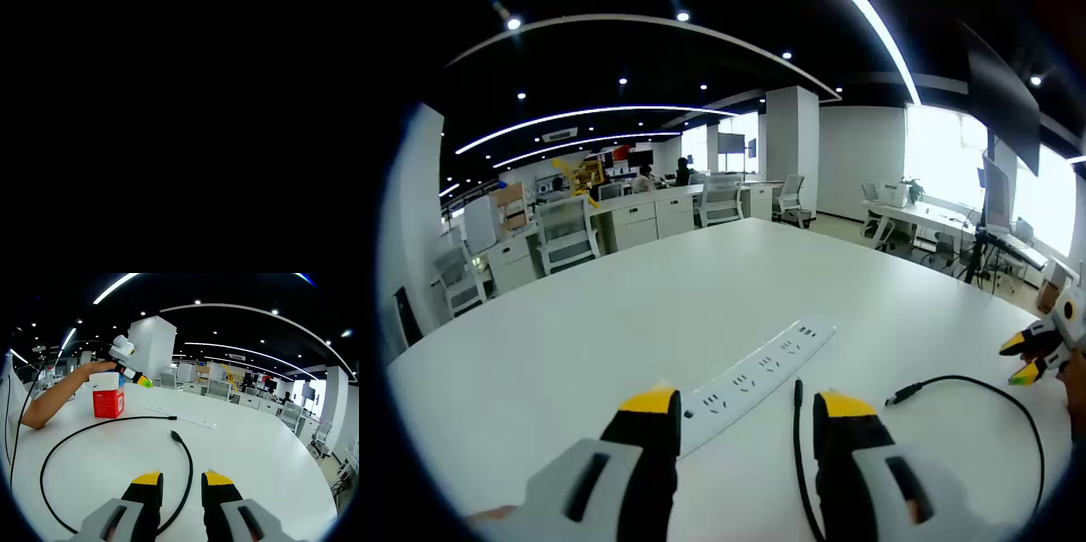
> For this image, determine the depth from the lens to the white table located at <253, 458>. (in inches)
9.4
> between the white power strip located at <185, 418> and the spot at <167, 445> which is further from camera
white power strip located at <185, 418>
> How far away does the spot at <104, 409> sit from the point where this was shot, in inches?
12.7
